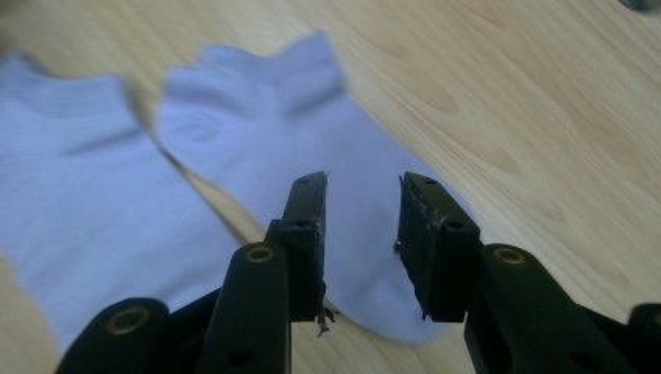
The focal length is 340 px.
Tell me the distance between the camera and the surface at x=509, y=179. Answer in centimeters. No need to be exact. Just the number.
19
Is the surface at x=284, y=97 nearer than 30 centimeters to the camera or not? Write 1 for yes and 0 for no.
1
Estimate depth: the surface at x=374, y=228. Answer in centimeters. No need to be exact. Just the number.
18
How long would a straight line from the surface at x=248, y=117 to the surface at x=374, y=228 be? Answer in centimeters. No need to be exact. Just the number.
9
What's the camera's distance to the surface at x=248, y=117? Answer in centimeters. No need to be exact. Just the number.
18
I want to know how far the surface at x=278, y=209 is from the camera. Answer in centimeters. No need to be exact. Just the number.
17
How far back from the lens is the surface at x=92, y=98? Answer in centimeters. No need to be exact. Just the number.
16
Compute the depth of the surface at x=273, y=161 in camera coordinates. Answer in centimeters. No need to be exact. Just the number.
18
